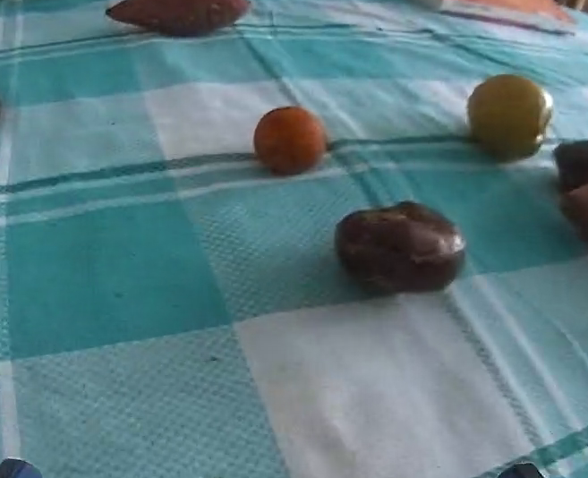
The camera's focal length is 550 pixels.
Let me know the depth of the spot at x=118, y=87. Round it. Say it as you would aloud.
Thirty centimetres.
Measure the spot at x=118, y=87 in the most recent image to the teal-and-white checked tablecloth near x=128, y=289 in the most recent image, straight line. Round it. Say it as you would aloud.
Sixteen centimetres.
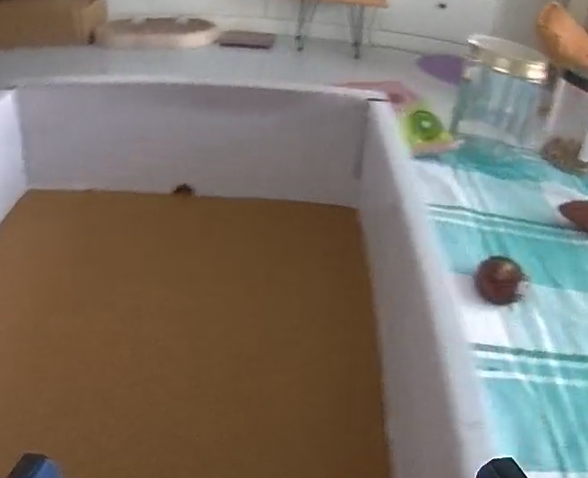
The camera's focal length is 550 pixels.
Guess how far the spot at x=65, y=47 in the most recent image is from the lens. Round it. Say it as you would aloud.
Two hundred forty-eight centimetres.
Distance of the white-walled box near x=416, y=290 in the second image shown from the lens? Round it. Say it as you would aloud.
Twenty-five centimetres.
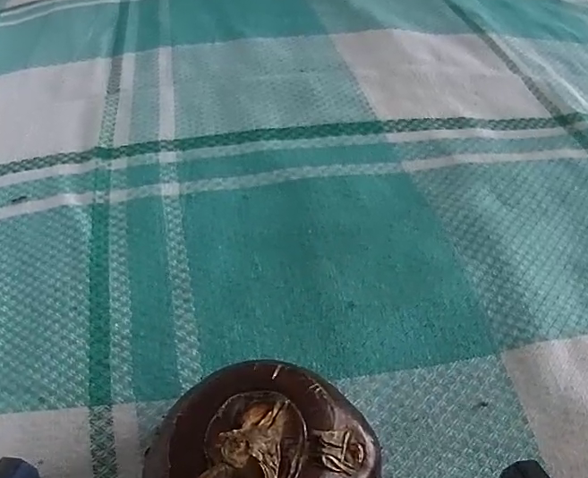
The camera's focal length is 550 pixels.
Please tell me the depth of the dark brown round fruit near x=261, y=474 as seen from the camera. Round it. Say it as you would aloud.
Nine centimetres.
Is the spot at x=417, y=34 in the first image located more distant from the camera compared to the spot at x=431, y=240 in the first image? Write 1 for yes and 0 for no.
1
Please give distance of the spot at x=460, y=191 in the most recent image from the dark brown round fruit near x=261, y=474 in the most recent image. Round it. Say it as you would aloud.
Twelve centimetres.
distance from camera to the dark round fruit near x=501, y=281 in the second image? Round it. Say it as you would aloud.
Thirty-eight centimetres.
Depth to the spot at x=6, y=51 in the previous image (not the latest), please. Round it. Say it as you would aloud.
Two hundred fifty-one centimetres.
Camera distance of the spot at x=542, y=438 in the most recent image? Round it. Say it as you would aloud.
Eleven centimetres.
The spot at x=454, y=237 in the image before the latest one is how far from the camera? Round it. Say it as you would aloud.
Forty-five centimetres.
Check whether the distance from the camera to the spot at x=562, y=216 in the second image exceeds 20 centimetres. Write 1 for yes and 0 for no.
1
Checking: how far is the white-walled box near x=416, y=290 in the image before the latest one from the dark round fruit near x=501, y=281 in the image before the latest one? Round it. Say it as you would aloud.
Seventeen centimetres.
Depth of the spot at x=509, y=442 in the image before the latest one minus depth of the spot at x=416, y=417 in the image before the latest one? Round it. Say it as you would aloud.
Six centimetres.
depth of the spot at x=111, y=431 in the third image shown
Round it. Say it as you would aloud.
Eleven centimetres.
